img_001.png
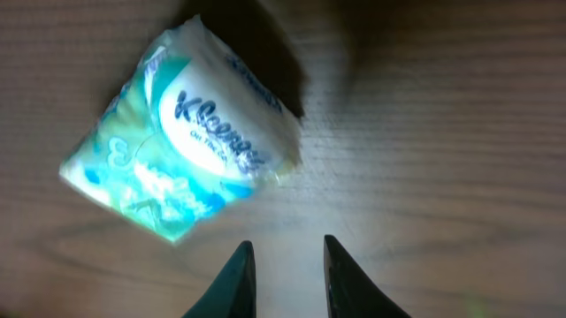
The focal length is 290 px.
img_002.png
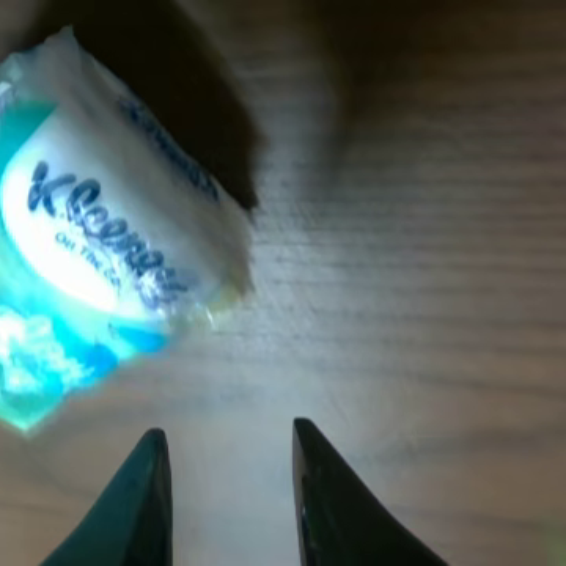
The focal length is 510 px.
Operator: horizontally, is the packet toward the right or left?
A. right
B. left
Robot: B
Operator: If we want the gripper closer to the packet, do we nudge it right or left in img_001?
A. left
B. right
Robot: A
